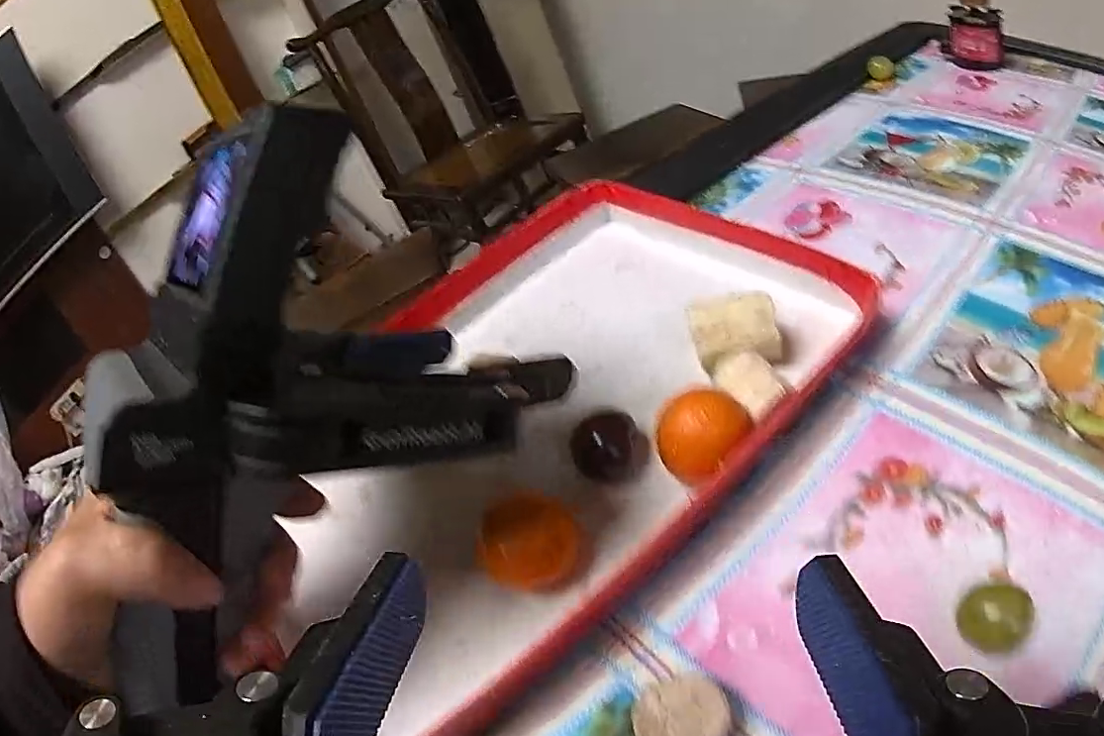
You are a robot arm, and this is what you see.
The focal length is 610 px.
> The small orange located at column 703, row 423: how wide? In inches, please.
Around 1.4 inches across.
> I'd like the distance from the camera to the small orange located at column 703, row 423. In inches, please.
The depth is 8.5 inches.
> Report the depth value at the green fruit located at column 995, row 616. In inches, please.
Its depth is about 5.9 inches.
